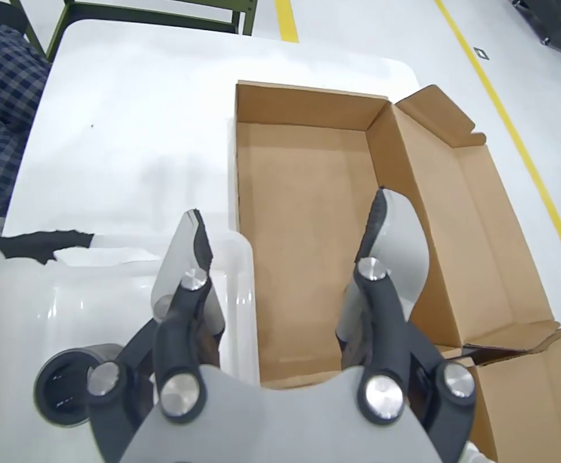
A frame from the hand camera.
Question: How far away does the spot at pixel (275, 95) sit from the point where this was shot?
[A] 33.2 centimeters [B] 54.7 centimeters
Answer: [A] 33.2 centimeters

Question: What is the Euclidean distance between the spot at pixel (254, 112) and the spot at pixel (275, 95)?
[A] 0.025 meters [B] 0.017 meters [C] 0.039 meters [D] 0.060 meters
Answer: [C] 0.039 meters

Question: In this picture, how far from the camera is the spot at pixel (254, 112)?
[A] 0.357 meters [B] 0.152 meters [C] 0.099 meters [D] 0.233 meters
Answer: [A] 0.357 meters

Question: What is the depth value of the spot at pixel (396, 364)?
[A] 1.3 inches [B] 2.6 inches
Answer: [B] 2.6 inches

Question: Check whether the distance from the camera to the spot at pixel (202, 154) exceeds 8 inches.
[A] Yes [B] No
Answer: [A] Yes

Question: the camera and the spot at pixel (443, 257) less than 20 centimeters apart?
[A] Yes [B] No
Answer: [B] No

